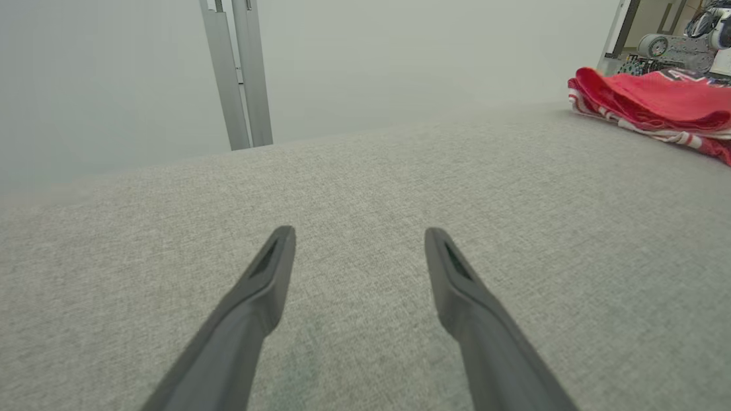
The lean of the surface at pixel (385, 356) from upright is 90 degrees.
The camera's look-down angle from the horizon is 32 degrees.
